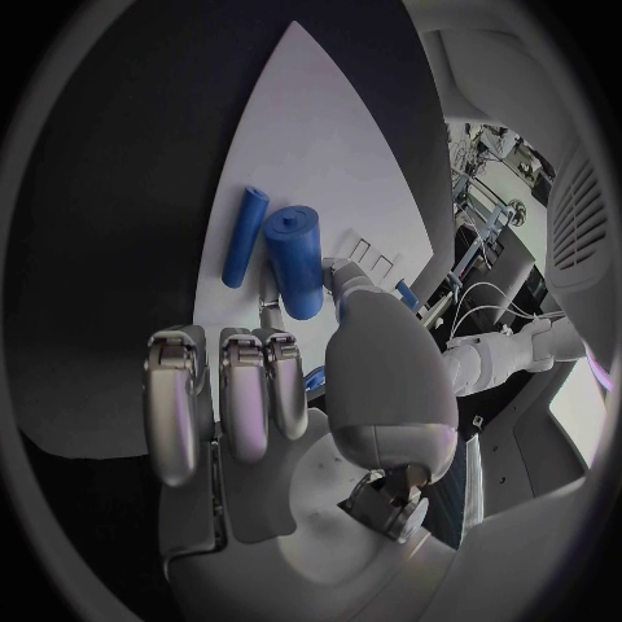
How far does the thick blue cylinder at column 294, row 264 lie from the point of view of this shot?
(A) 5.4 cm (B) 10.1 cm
(B)

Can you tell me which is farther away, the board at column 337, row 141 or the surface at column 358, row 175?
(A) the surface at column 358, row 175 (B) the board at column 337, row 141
(A)

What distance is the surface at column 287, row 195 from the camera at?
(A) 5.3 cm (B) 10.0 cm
(B)

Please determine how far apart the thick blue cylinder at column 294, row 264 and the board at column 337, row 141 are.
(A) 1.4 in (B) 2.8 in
(B)

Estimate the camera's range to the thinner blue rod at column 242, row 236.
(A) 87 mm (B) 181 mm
(A)

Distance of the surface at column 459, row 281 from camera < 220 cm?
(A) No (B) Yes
(B)

